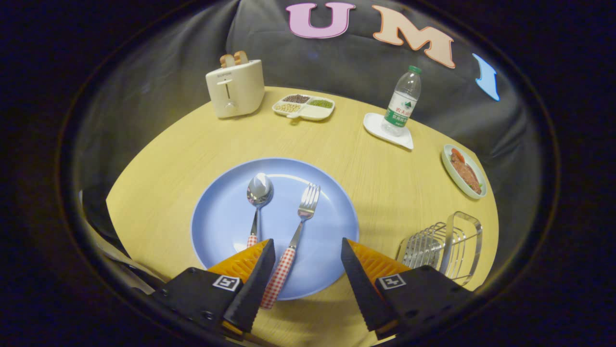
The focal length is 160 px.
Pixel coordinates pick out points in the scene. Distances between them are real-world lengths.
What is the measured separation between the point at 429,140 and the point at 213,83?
63.2 centimetres

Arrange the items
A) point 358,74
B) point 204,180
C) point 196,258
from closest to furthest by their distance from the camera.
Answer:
point 196,258 → point 204,180 → point 358,74

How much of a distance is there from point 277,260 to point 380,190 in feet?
0.65

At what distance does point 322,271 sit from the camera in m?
0.15

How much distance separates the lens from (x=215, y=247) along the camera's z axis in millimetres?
154

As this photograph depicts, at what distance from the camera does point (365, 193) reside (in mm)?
240

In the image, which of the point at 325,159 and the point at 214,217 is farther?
the point at 325,159

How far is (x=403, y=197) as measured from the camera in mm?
239

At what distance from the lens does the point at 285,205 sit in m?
0.21

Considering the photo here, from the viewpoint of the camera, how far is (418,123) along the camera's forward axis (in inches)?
17.72

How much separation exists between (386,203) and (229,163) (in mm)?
283

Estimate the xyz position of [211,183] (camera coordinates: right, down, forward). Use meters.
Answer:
(-0.142, 0.006, 0.191)

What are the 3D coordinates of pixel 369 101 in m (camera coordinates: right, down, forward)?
(0.229, -0.358, 0.527)

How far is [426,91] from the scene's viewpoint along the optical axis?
0.37m

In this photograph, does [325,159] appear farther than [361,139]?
No

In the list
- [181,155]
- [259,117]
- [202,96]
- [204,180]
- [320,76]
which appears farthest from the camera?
[202,96]

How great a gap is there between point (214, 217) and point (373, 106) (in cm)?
58.0

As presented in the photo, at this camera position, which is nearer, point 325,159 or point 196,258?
point 196,258

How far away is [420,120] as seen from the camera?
47.6 centimetres

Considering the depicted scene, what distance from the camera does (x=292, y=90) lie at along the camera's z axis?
1.691ft

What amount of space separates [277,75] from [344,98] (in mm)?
341

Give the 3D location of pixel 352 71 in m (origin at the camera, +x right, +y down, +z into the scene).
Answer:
(0.151, -0.469, 0.442)

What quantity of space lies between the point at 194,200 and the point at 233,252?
127 millimetres
